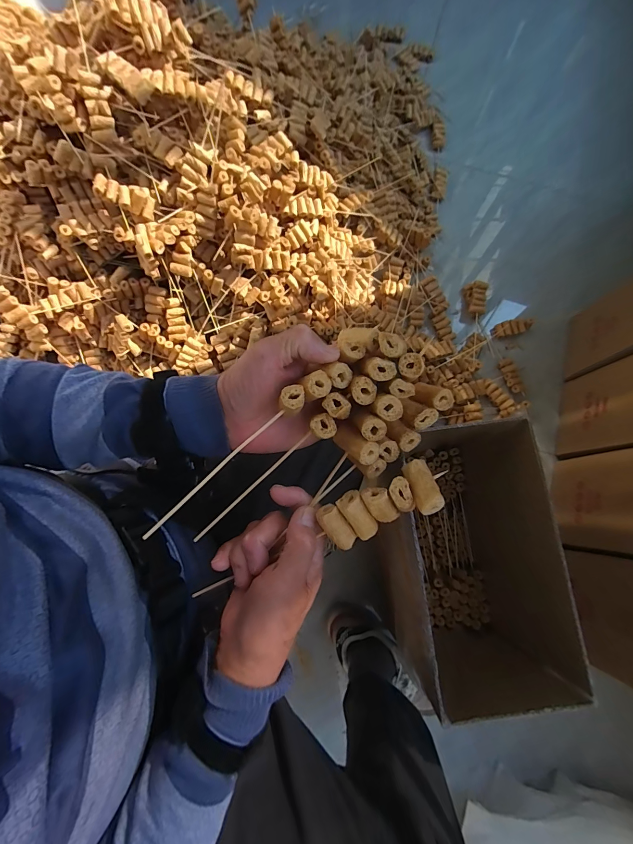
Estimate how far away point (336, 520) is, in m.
0.26
